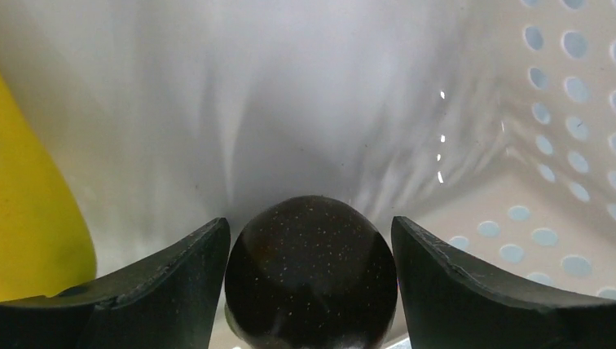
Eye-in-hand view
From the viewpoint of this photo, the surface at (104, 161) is 13.0 cm away.
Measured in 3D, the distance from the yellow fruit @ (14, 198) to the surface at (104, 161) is 3.3 cm.
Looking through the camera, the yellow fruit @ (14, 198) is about 10.0 cm away.
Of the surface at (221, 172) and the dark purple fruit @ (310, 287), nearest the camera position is the dark purple fruit @ (310, 287).
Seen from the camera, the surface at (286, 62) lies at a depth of 12.4 cm.
